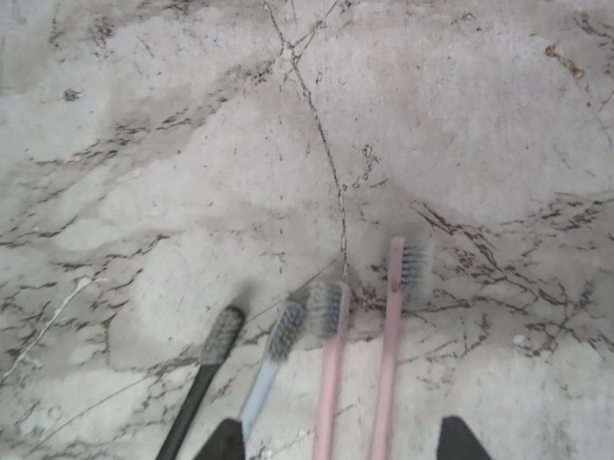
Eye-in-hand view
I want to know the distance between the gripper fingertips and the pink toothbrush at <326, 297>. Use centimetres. 7.8 cm, roughly.
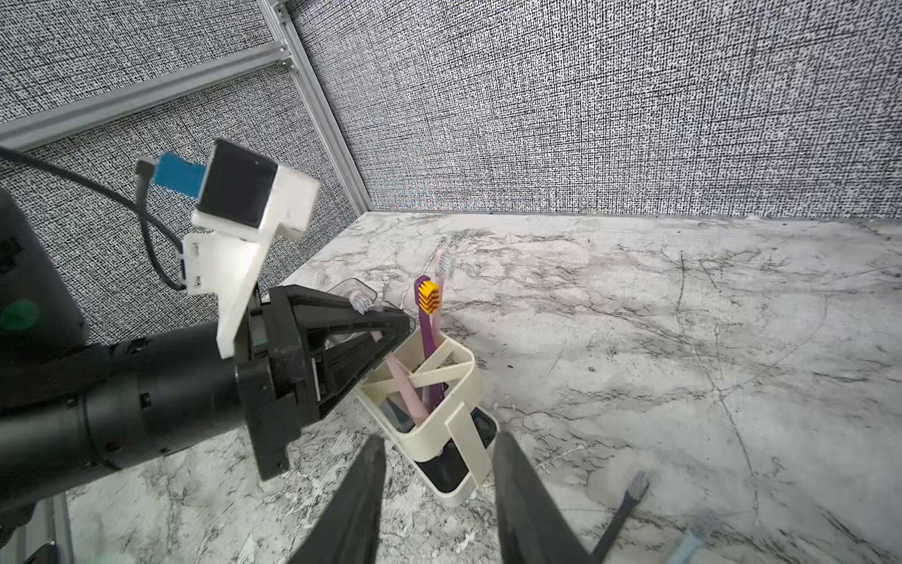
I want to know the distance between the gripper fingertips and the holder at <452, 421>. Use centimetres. 14.0 cm, roughly.
